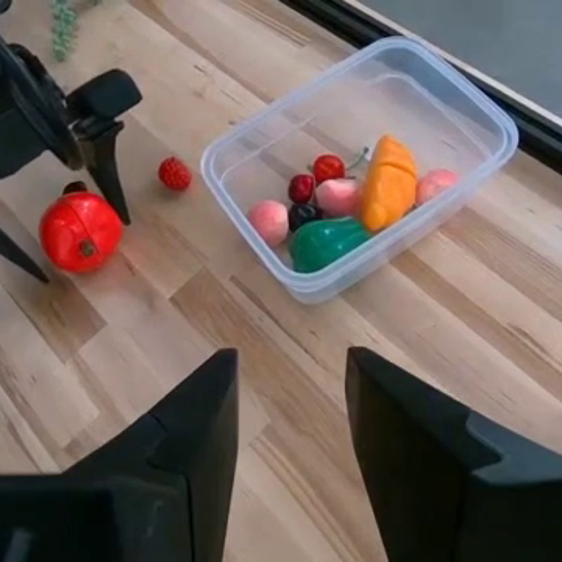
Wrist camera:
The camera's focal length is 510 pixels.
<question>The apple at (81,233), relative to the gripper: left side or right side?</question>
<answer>Left, as far as I can tell.</answer>
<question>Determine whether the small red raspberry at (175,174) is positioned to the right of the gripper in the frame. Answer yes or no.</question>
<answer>No</answer>
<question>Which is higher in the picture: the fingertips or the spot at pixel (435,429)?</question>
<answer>The fingertips are higher in the picture.</answer>
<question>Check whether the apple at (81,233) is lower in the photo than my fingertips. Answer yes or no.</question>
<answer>No.</answer>
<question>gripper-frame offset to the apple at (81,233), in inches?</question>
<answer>It's 5.2in left, 1.6in down and 10.2in forward in the gripper's frame.</answer>
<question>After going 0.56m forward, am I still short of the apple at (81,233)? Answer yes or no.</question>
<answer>No</answer>
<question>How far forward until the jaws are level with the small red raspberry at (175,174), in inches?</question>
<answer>Approx. 12.4in.</answer>
